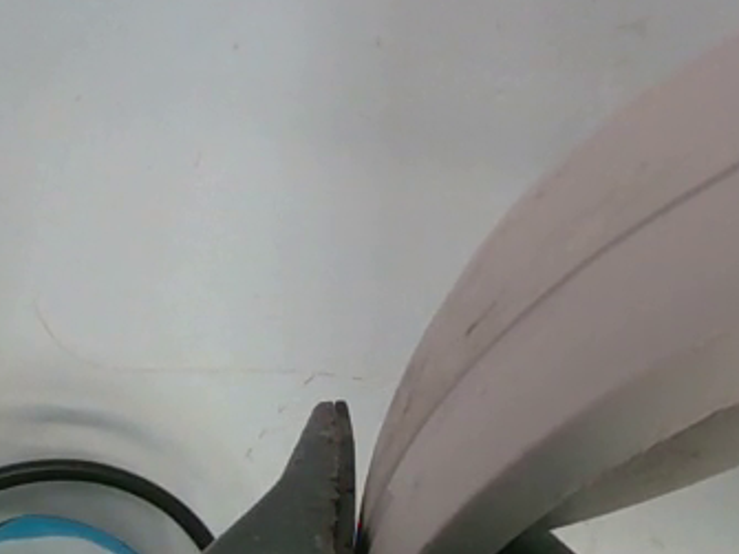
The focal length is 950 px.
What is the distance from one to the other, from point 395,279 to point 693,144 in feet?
1.346

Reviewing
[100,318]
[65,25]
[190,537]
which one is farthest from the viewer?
[65,25]

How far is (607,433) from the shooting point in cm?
7.1

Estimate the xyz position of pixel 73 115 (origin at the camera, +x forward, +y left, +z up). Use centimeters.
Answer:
(49.7, 15.1, 8.2)

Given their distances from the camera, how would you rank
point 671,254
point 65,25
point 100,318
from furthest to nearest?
point 65,25 → point 100,318 → point 671,254

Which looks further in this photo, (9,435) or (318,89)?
(318,89)

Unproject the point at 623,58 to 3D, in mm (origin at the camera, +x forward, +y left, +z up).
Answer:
(530, -142, 122)

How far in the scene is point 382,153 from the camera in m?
0.505

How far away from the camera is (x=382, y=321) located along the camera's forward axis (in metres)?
0.483

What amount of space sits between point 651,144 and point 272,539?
52 millimetres

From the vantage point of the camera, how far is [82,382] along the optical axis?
0.464 meters

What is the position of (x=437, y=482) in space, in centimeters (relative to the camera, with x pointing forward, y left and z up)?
(8.2, -0.6, -1.8)

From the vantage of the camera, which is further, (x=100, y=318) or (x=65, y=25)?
(x=65, y=25)

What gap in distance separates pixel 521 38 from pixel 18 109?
0.883ft

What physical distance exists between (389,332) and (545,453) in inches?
16.11

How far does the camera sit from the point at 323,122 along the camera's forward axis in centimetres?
50.6

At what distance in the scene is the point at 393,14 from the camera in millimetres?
525

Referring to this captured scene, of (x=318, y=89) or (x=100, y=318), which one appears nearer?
(x=100, y=318)

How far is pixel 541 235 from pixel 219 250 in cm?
40.7

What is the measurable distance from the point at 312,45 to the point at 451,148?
0.093m

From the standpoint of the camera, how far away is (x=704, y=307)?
0.219ft

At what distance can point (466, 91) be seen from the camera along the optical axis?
0.517 metres

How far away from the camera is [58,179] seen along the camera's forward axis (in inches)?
19.21
